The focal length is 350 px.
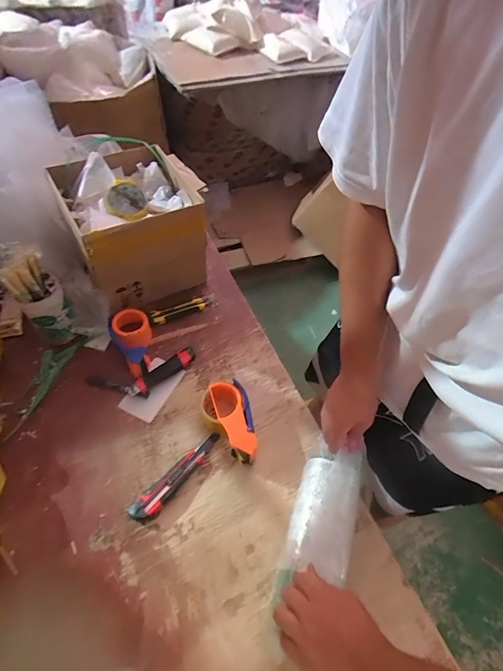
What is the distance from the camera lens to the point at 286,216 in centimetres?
215.8

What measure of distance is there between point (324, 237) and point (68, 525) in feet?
5.82

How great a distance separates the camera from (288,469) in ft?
2.12

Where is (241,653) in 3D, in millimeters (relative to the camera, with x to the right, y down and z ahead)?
(-14, 446, 495)

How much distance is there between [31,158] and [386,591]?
108.6cm

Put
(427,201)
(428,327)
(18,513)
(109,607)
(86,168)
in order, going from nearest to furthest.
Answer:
(427,201), (428,327), (109,607), (18,513), (86,168)

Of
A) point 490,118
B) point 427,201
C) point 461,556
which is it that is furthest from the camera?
point 461,556

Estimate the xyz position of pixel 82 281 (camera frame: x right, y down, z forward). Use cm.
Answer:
(-39.2, -12.6, 81.9)

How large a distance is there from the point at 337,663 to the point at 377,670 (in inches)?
1.54

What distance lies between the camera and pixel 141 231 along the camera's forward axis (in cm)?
67.6

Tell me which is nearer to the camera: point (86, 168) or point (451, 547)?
point (86, 168)

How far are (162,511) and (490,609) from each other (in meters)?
1.21

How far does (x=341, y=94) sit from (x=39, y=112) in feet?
2.76

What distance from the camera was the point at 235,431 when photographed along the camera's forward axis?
61.7 cm

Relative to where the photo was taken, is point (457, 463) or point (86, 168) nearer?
point (457, 463)

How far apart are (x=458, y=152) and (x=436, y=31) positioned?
79 mm

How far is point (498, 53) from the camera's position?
208 millimetres

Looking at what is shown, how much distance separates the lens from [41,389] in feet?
2.30

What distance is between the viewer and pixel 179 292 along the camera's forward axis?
888mm

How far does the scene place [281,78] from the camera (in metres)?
1.77

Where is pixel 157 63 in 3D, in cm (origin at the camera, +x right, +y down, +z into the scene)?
(-48.1, -139.3, 180.6)

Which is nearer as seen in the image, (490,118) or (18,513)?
(490,118)

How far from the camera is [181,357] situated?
75.7 cm
